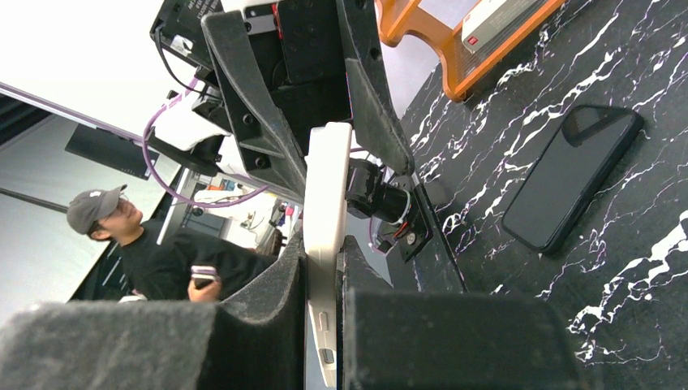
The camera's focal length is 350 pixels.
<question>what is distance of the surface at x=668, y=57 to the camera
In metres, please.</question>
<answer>About 0.306 meters</answer>
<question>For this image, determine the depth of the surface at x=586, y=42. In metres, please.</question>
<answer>About 0.392 meters</answer>
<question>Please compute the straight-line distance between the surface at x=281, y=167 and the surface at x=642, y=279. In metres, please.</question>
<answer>About 0.278 meters</answer>
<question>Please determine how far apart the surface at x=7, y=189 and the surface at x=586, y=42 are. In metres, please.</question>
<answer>About 3.649 meters</answer>
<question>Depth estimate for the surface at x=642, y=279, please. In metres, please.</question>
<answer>About 0.262 meters</answer>
